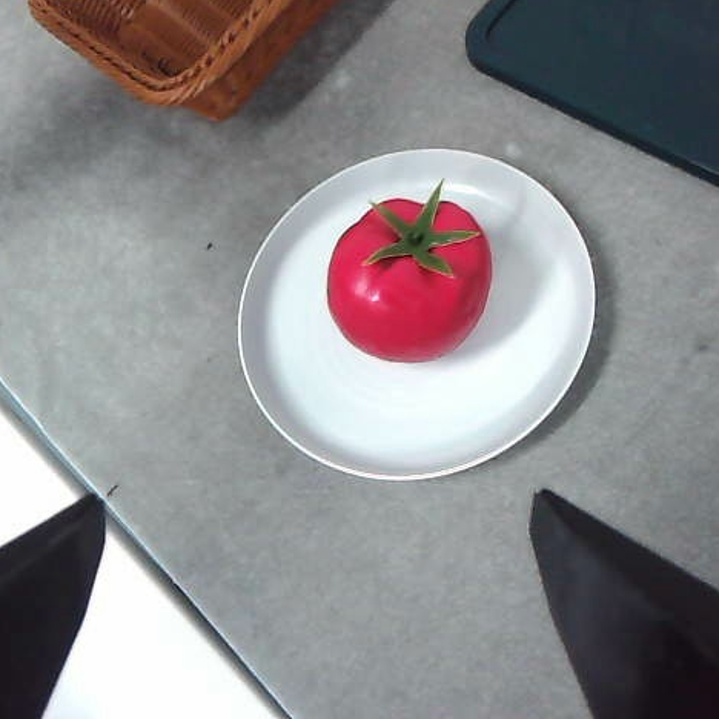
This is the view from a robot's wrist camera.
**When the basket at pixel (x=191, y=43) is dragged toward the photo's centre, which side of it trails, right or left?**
left

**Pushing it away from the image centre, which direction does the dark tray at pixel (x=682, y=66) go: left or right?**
right

